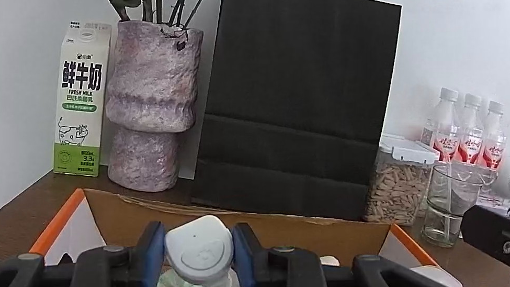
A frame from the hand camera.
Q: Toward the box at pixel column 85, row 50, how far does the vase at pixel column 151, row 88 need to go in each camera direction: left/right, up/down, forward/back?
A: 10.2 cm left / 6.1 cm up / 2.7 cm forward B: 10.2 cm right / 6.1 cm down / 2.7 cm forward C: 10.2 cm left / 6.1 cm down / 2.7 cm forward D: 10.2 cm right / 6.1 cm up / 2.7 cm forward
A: A
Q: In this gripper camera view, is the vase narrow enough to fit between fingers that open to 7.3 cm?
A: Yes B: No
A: B
